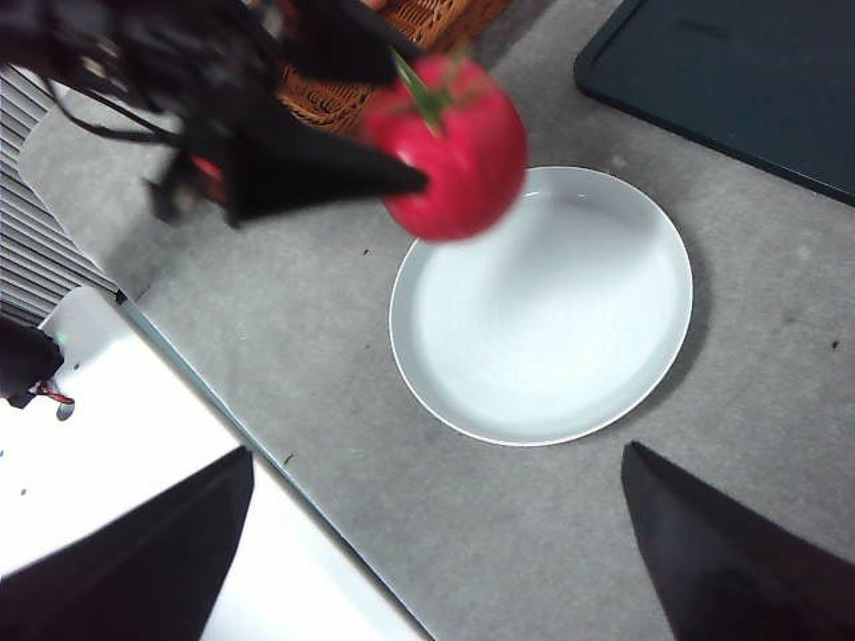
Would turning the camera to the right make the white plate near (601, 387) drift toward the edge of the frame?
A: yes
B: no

B

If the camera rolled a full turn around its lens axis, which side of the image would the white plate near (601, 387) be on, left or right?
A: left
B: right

B

